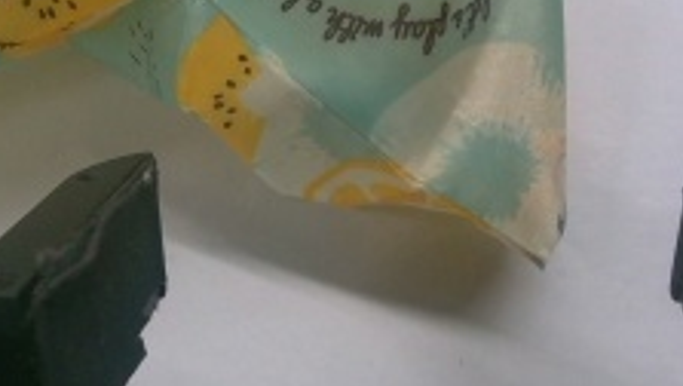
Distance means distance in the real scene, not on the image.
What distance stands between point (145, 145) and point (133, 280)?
9.4cm

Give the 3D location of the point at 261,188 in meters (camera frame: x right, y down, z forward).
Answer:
(-0.019, -0.001, 0.164)

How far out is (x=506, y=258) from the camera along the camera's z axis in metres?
0.152

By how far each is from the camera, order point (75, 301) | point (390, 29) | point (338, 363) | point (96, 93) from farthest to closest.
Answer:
point (96, 93) > point (338, 363) > point (390, 29) > point (75, 301)

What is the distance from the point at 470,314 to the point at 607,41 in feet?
0.277

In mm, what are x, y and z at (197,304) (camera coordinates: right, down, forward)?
(-32, 25, 153)

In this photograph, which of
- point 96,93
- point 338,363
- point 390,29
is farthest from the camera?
point 96,93

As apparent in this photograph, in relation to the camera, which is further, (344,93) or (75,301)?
(344,93)

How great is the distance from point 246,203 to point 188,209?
0.014 m

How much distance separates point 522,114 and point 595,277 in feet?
0.177

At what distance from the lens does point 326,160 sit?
0.115 meters

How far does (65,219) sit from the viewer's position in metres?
0.079

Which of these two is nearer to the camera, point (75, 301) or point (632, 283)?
point (75, 301)

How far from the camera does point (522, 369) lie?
0.142 m

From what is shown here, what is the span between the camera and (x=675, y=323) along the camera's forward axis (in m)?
0.144

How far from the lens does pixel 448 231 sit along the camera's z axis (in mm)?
156

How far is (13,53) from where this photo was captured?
115 millimetres

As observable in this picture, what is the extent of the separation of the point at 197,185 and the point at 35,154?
47 millimetres

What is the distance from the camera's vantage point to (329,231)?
15.8 cm

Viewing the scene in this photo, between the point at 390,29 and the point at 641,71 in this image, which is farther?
the point at 641,71

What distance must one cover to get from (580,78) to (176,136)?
107 millimetres

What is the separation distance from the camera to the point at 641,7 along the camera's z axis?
179 millimetres

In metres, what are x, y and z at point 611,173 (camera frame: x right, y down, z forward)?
(0.065, -0.005, 0.159)
